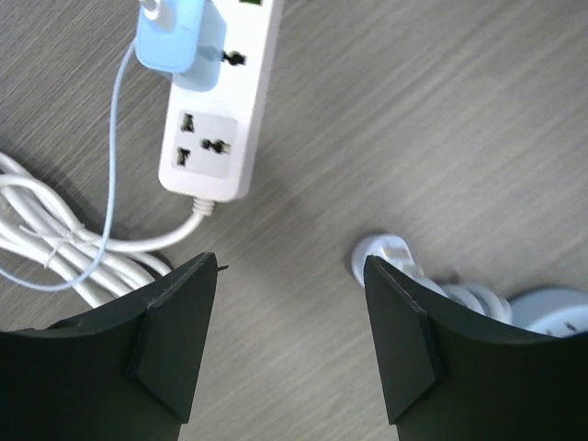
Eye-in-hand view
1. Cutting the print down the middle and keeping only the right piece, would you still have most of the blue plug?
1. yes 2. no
2
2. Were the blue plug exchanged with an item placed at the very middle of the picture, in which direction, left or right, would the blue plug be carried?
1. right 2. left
1
